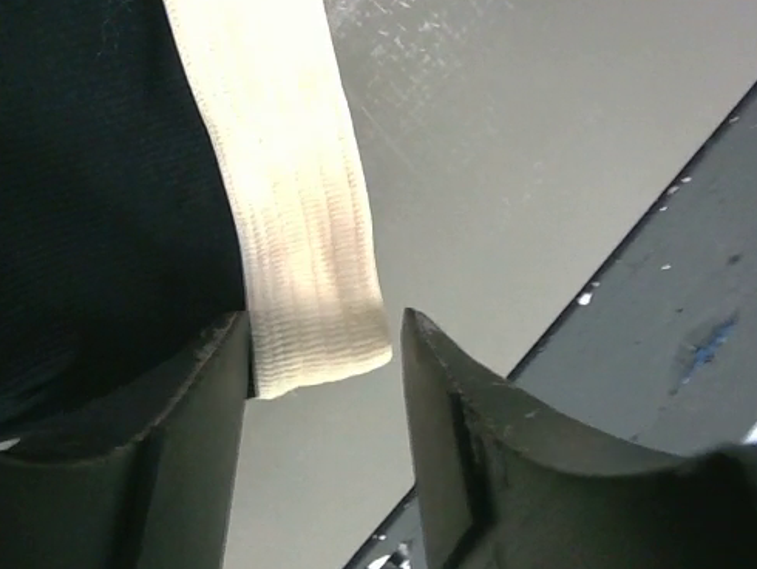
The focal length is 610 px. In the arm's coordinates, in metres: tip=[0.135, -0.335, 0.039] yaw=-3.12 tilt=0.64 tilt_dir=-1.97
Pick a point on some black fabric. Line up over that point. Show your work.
Black fabric: at (27, 232)
Spot straight below the gripper: (311, 312)
Offset right in the image ≈ -0.066 m
Offset up in the image ≈ 0.025 m
Image right, in the arm's axes = (cos(yaw), sin(yaw)) = (cos(-3.12), sin(-3.12)) = (-1.000, -0.022)
Image up, in the arm's axes = (-sin(yaw), cos(yaw)) = (0.022, -1.000)
Move = offset right × image right + offset up × image up = -0.066 × (-1.000, -0.022) + 0.025 × (0.022, -1.000) = (0.067, -0.024) m
New position = tip + move = (0.135, -0.335) + (0.067, -0.024) = (0.202, -0.359) m
Length of the move = √(0.067² + (-0.024)²) = 0.071 m
Lined up before moving (within 0.02 m)? 0.071 ≥ 0.02, so no
